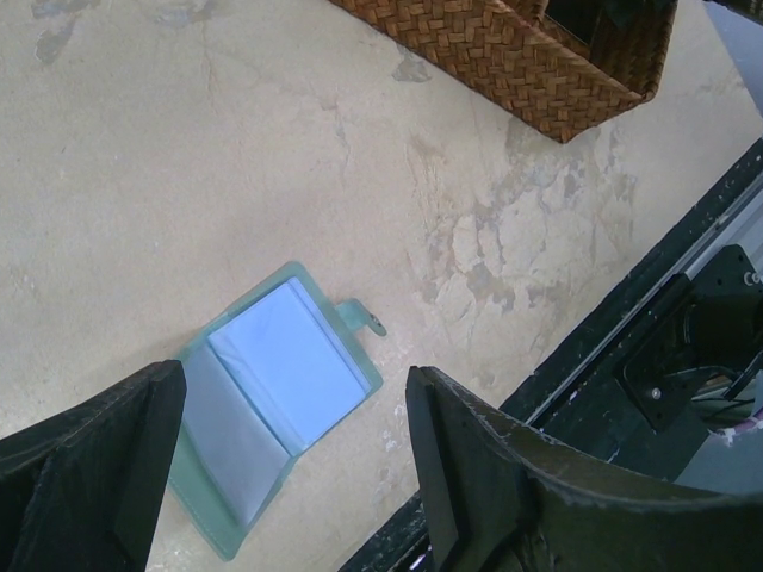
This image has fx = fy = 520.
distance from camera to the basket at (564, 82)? Roughly 14.5 inches.
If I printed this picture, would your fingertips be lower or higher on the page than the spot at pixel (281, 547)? Higher.
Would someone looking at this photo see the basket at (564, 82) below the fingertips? No.
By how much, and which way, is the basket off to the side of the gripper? Right: 7.2 inches.
